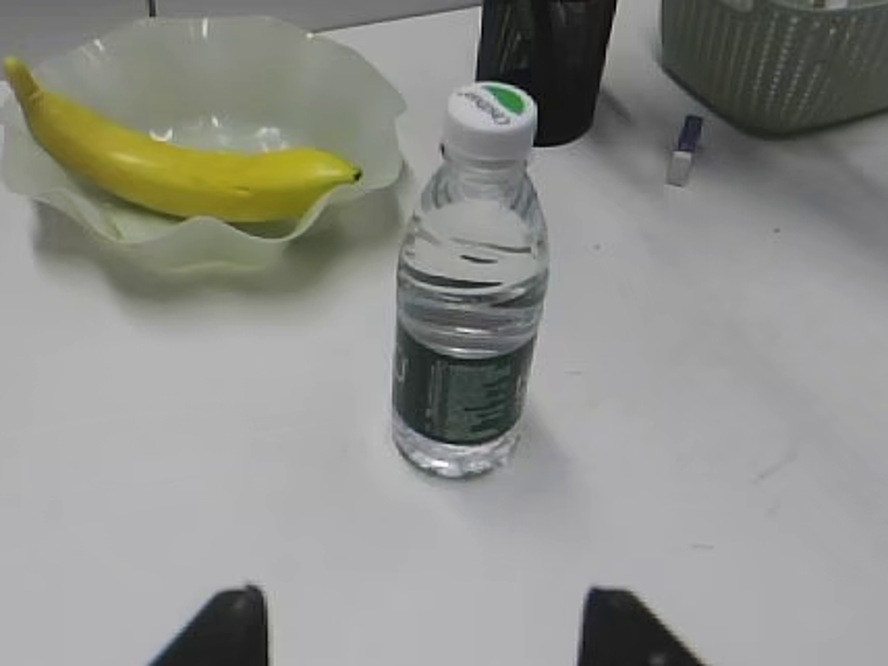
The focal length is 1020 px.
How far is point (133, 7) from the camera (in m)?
0.669
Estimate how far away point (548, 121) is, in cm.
62.3
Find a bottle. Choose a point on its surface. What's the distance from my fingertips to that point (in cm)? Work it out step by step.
Where the fingertips would meet: at (418, 655), depth: about 12.0 cm
Bottle: at (465, 301), depth: about 37.8 cm
Ahead = object depth - fingertip depth = 37.8 - 12.0 = 25.8 cm
Right of the fingertips: about 2.2 cm
Down from the fingertips: about -6.3 cm
Total distance = sqrt(ahead^2 + right^2 + down^2) = sqrt(25.8^2 + 2.2^2 + (-6.3)^2) = 26.6 cm
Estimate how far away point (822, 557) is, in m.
0.431
